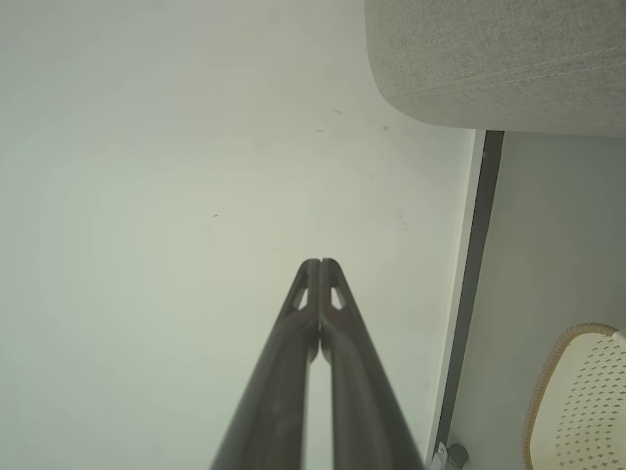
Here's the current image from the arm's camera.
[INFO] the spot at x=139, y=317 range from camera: 0.694 meters
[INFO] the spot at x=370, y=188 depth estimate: 0.635 meters
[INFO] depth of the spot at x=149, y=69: 0.544 meters
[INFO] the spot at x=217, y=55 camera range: 0.544 meters
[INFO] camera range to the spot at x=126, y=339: 0.709 meters
